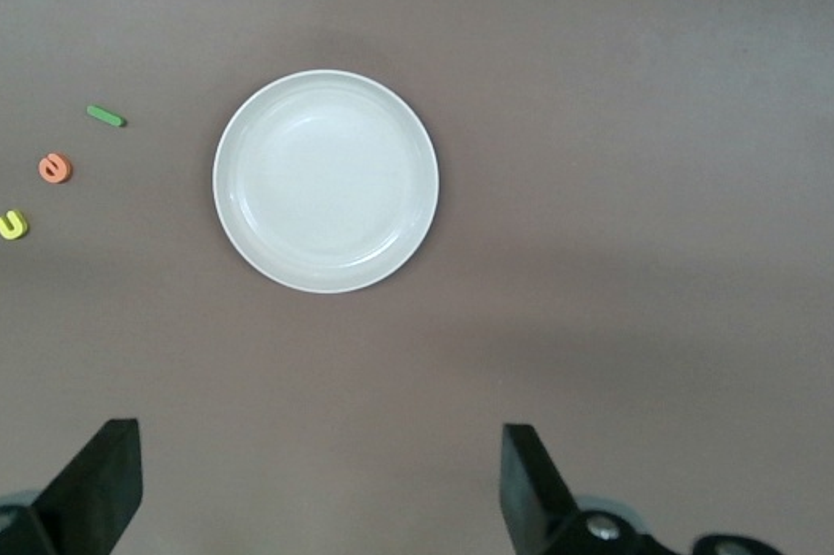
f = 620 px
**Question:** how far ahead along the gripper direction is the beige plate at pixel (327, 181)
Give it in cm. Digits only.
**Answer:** 40.4

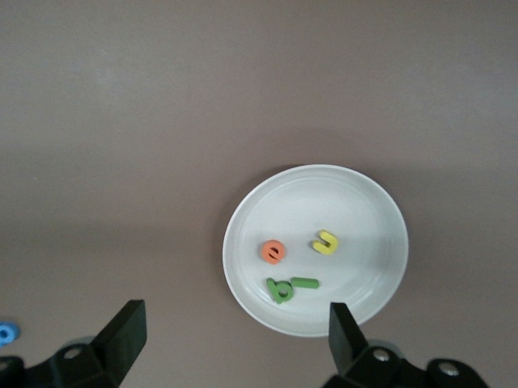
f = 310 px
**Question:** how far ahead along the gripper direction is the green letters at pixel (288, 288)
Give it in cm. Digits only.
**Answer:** 18.8

